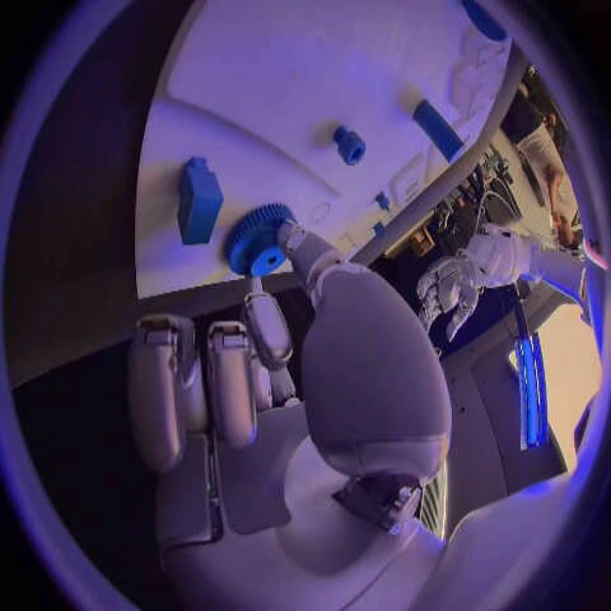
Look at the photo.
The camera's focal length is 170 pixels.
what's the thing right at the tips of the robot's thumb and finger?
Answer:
it's a blue toothed gear with a hole in its hub.
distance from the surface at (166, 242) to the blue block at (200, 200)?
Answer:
5.0 cm
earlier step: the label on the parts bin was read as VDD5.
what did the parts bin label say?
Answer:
it said VDD5
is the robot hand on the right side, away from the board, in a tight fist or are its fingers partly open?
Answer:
partly open, fingers curled
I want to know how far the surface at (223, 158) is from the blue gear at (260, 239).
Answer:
5.7 cm
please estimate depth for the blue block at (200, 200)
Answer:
5.1 cm
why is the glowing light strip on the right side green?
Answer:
it isn't green, the light strip glows blue.
